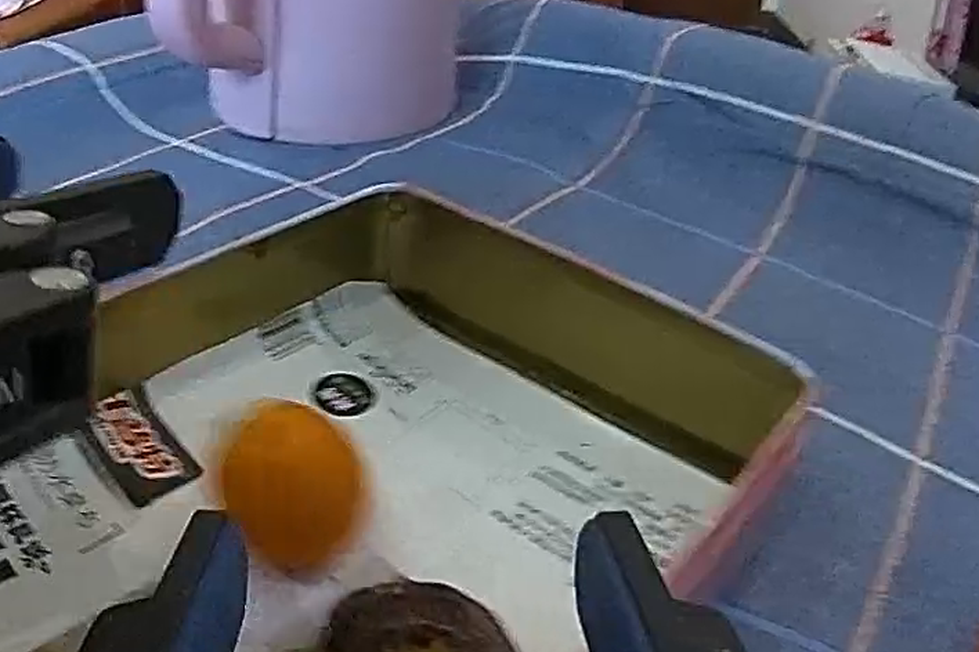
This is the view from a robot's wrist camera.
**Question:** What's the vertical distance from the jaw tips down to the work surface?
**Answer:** 6 centimeters

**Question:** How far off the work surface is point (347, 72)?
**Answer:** 3 centimeters

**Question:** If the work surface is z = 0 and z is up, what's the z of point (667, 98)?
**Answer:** 3 centimeters

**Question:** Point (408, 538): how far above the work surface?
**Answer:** 0 centimeters

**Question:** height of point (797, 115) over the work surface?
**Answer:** 4 centimeters

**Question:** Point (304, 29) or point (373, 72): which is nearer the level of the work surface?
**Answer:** point (373, 72)

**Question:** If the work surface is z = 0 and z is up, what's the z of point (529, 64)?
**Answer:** 2 centimeters

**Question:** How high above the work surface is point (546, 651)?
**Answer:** 0 centimeters

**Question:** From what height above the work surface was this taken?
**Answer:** 16 centimeters

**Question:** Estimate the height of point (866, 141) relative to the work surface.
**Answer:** 4 centimeters

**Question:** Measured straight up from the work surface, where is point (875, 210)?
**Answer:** 2 centimeters

